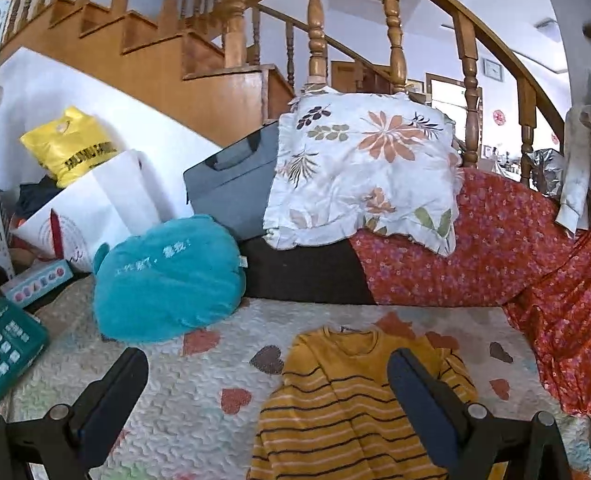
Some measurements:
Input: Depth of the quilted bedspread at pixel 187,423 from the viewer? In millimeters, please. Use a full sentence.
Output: Along the camera's viewing axis, the quilted bedspread at pixel 187,423 is 376 mm out.
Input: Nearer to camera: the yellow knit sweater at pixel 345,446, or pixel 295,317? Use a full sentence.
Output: Checking the yellow knit sweater at pixel 345,446 against pixel 295,317, the one with less depth is the yellow knit sweater at pixel 345,446.
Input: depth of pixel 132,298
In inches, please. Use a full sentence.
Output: The depth of pixel 132,298 is 20.1 in.
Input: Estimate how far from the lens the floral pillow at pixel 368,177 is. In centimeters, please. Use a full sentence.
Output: The distance between the lens and the floral pillow at pixel 368,177 is 57.7 cm.
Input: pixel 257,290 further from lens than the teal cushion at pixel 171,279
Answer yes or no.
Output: Yes.
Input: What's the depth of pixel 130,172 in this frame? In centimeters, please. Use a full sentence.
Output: In this image, the depth of pixel 130,172 is roughly 70.4 cm.
